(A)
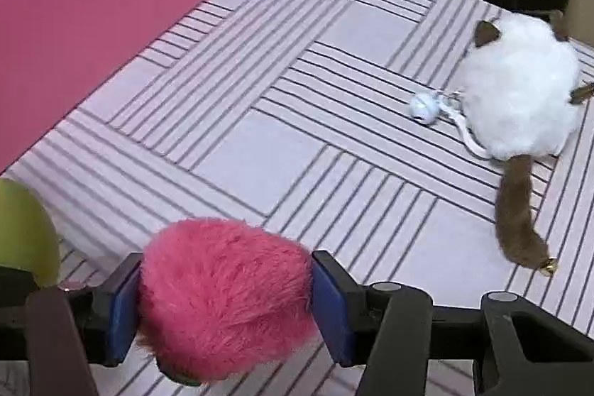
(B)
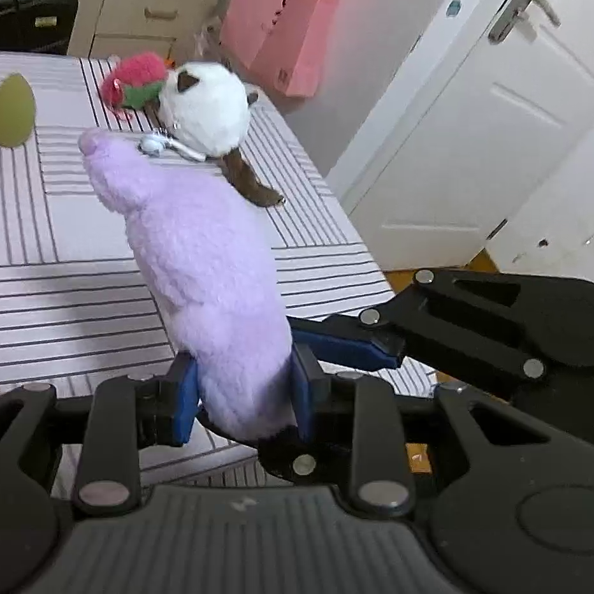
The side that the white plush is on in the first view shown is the right.
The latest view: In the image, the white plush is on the left.
